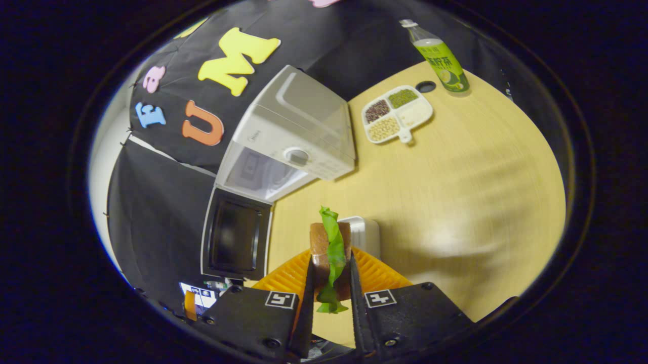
[request] How far back from the lens is the divided snack dish @ [398, 113], in cm? No need to be exact.
[reply] Roughly 29 centimeters from the viewpoint.
[request] How far back from the lens is the sandwich @ [330, 257], in cm? No need to be exact.
[reply] Roughly 11 centimeters from the viewpoint.
[request] How far back from the lens is the point at [324, 69], in cm? No need to be exact.
[reply] Roughly 45 centimeters from the viewpoint.
[request] How far back from the lens is the point at [424, 84], in cm? No need to be exact.
[reply] Roughly 25 centimeters from the viewpoint.
[request] How far back from the lens is the point at [445, 272], in cm? No need to be exact.
[reply] Roughly 14 centimeters from the viewpoint.
[request] How far back from the lens is the point at [307, 274], in cm? No need to be exact.
[reply] Roughly 10 centimeters from the viewpoint.
